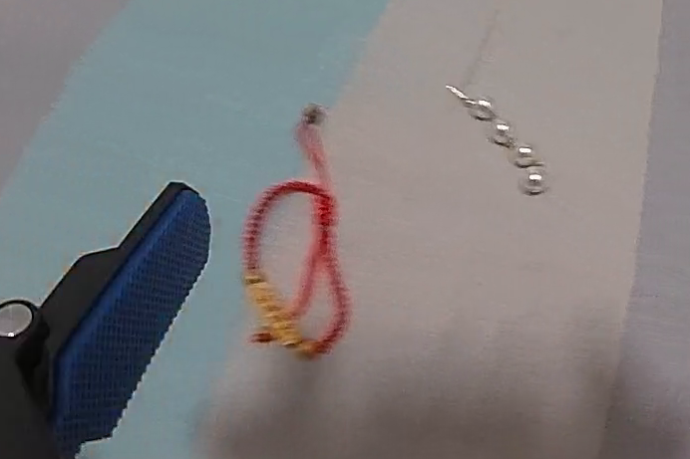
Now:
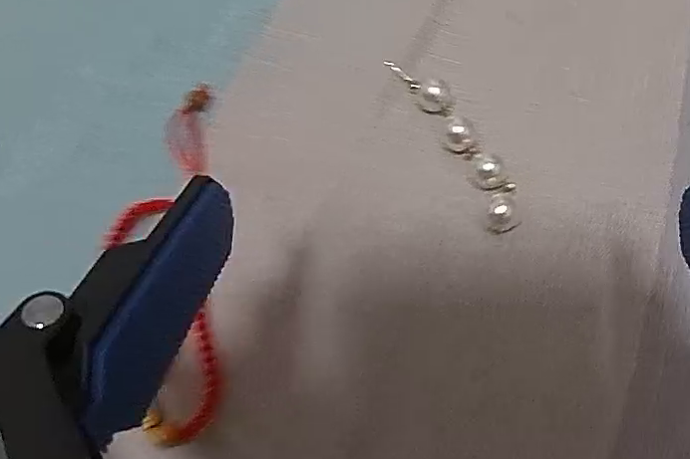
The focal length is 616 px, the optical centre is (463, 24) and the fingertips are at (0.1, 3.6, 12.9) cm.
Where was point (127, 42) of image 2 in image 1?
[247, 76]
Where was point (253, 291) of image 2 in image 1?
[360, 247]
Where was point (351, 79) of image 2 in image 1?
[422, 98]
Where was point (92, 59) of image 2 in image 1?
[219, 89]
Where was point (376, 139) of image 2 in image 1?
[442, 141]
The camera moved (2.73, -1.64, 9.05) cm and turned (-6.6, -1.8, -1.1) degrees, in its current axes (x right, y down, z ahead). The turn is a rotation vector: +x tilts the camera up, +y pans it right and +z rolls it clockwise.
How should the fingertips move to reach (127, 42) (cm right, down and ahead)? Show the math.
Same point in image 1: (247, 76)
Lens distortion: too large to triangulate
Depth by eye ≈ 20.8 cm
Right of the camera ≈ -12.7 cm
Down from the camera ≈ 0.7 cm
Offset = (right, down, depth) - fingertips = (-12.7, 0.7, 20.8) - (0.1, 3.6, 12.9) = (-12.8, -2.9, 7.9) cm
Between the fingers? no
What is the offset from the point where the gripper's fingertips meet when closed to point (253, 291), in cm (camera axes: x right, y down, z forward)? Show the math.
Same point in image 1: (360, 247)
Lens distortion: too large to triangulate
Depth by eye ≈ 16.2 cm
Right of the camera ≈ -6.2 cm
Down from the camera ≈ 7.9 cm
Offset = (right, down, depth) - fingertips = (-6.2, 7.9, 16.2) - (0.1, 3.6, 12.9) = (-6.3, 4.3, 3.3) cm
Between the fingers? no
